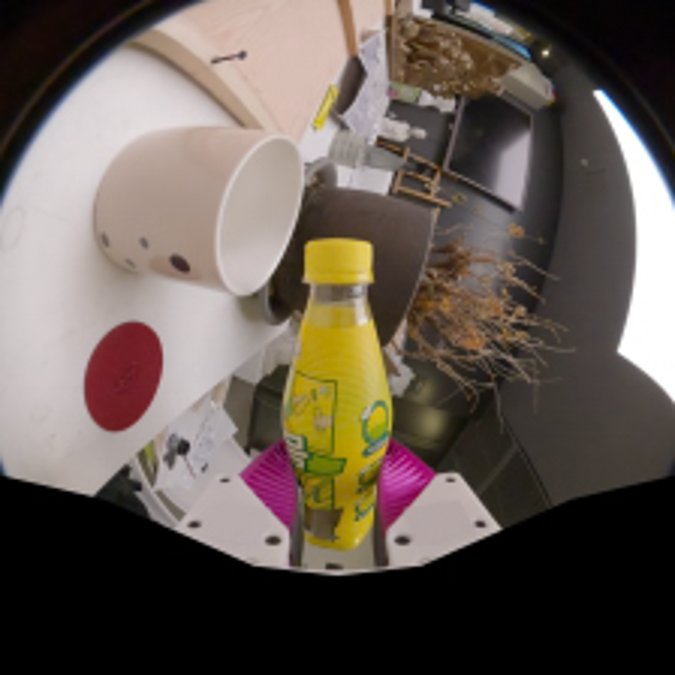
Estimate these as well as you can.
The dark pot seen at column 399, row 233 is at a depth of 28.9 centimetres.
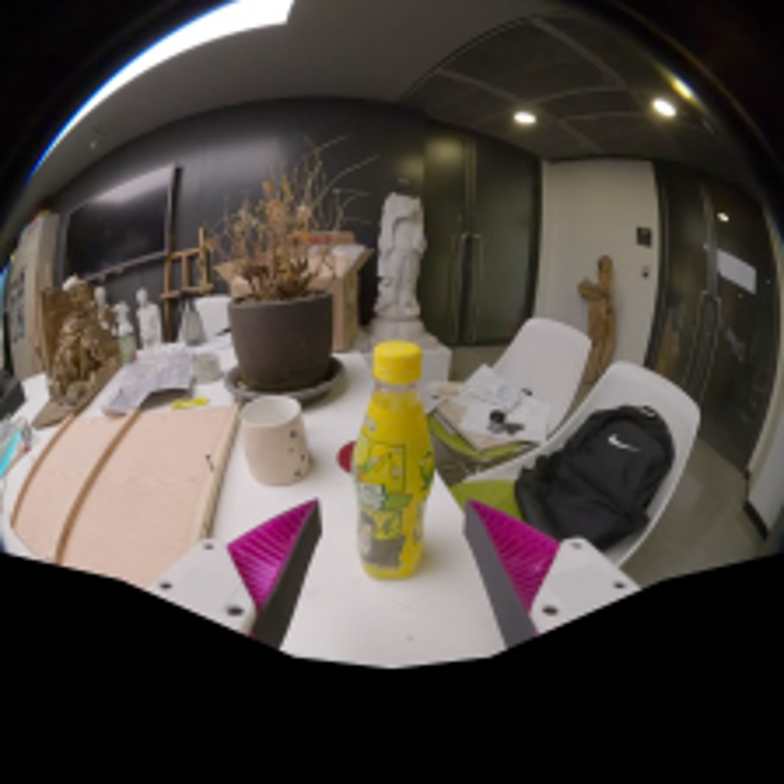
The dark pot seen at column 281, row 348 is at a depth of 53.6 centimetres.
